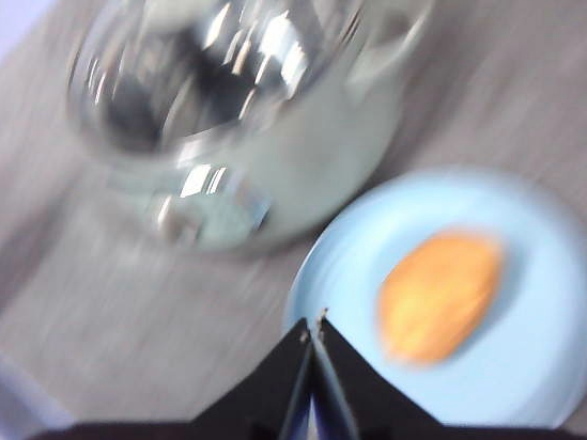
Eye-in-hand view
Say the depth of the light-blue plate. Use cm. Round it. Tell me briefly.
30 centimeters from the camera.
Tell me the actual length of the orange-brown potato. Use cm. Round it. Tell me briefly.
Around 10 centimeters, longest side.
4 centimeters wide hole, the orange-brown potato pass or not
Yes or no?
no
